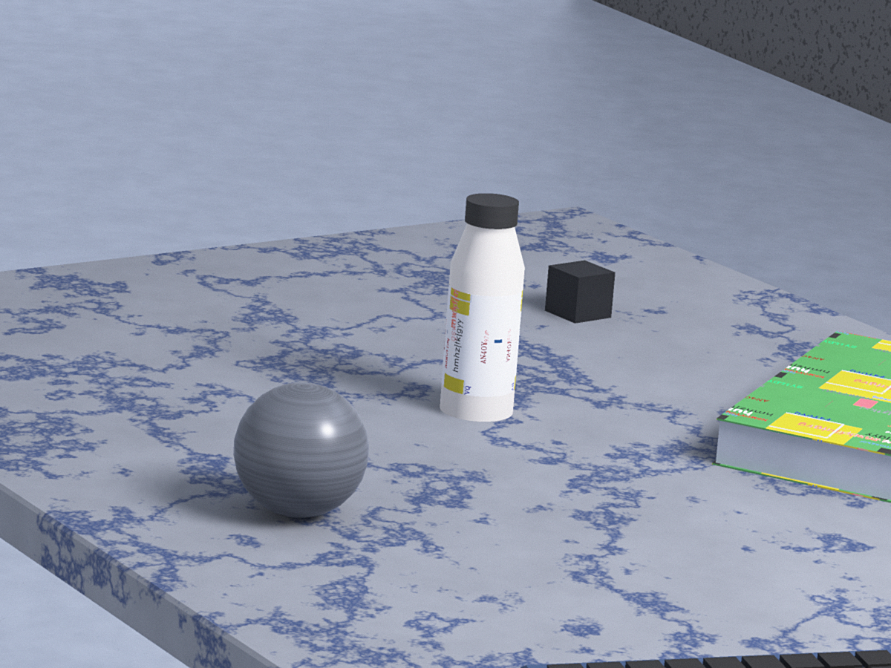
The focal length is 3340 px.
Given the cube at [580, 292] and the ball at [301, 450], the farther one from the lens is the cube.
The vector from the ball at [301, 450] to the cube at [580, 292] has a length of 0.45m.
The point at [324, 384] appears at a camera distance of 1.96m.
